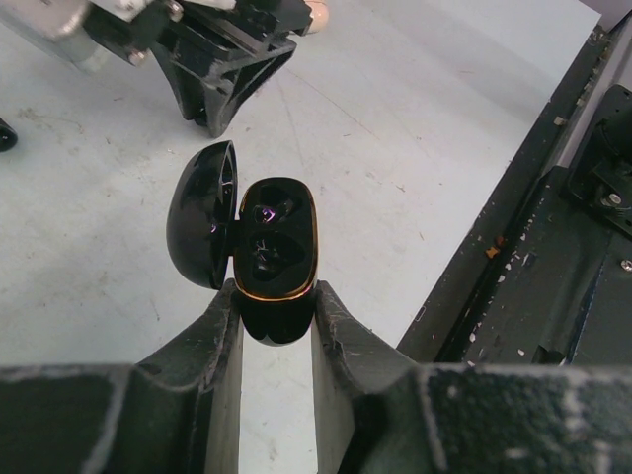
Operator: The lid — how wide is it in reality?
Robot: 1.8 centimetres
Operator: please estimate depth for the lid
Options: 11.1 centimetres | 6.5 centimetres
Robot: 11.1 centimetres
